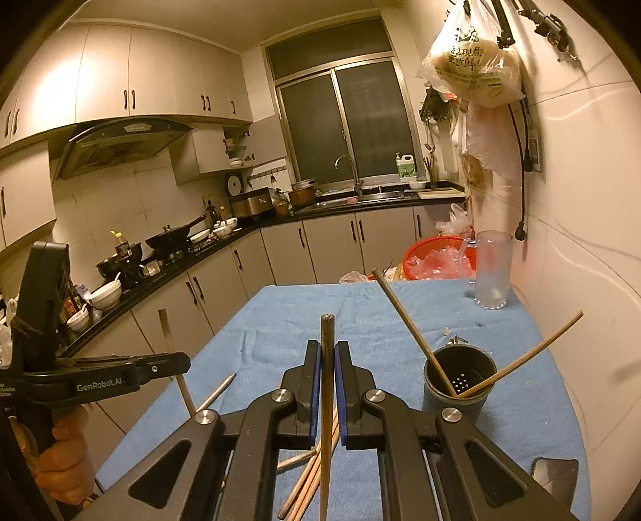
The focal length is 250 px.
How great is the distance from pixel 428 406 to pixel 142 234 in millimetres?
1766

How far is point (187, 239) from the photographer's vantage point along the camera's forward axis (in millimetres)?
1399

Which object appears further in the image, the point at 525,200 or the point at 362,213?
the point at 362,213

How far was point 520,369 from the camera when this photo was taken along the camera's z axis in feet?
0.90

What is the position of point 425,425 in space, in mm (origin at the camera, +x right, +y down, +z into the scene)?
(34, 47, 67)

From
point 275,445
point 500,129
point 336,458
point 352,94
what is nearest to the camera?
point 275,445

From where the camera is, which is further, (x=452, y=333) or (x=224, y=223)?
(x=224, y=223)

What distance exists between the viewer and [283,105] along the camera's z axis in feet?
5.93

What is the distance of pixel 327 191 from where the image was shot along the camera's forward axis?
2081mm

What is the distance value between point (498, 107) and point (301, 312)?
2.547ft

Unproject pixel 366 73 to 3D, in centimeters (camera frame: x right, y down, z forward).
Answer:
(35.7, -177.1, 149.9)

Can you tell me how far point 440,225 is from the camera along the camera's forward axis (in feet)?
3.96

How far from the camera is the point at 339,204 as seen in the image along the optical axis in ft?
5.10

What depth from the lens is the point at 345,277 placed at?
104.7 centimetres

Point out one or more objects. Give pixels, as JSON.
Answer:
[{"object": "clear glass mug", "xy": [492, 273]}, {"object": "holder", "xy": [459, 385]}]

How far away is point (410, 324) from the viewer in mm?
235

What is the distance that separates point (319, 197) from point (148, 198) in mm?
1380

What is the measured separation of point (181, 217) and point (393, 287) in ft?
5.62
